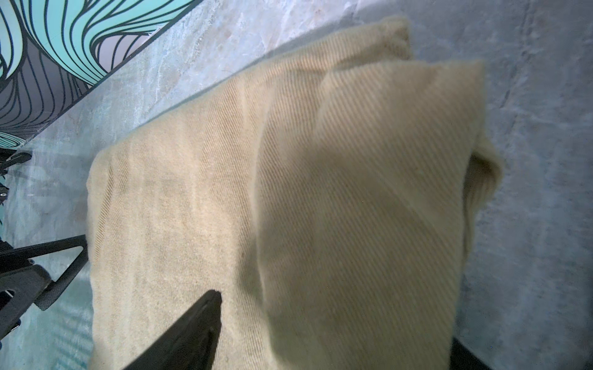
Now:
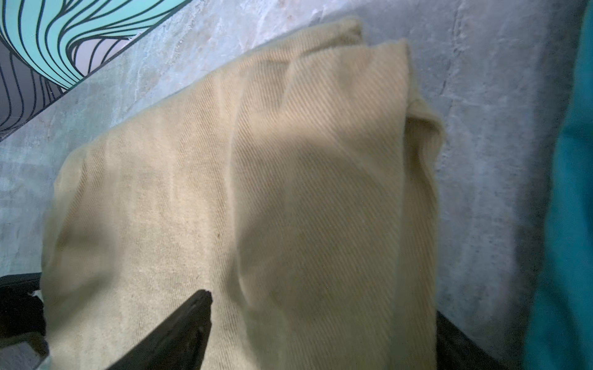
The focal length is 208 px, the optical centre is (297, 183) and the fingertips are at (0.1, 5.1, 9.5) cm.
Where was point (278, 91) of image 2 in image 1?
[311, 108]
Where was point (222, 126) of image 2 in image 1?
[246, 137]
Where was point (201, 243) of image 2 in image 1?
[225, 259]
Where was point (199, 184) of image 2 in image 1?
[222, 198]
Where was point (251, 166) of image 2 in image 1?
[277, 190]
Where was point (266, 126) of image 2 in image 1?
[295, 148]
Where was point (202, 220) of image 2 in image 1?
[225, 235]
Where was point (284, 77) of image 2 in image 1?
[317, 90]
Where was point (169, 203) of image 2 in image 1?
[192, 214]
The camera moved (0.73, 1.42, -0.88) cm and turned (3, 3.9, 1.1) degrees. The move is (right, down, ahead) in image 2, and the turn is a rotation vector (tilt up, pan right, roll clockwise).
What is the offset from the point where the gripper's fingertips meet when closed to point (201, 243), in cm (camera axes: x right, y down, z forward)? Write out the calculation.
In image 1: (225, 259)
Lens distortion: small
Without the rotation = (225, 259) rotated by (-3, -3.9, -1.1) degrees = (209, 275)
Parallax in y = 275 - 243 = 32 px
Pixels from centre = 275 - 183 = 92 px
Depth = (focal length * move down - pixels from centre * move ahead) / parallax = (208 * 1.42 - 92 * (-0.88)) / 32 = (295.36 - (-80.96)) / 32 = 376.32 / 32 = 11.8 cm
Right of the camera ≈ -5.5 cm
Down from the camera ≈ 3.2 cm
From the fingertips = (right, down, depth) - fingertips = (-5.5, 3.2, 11.8) - (0.1, 5.1, 9.5) = (-5.6, -1.9, 2.3) cm
If I closed now, would that point be between the fingertips? no
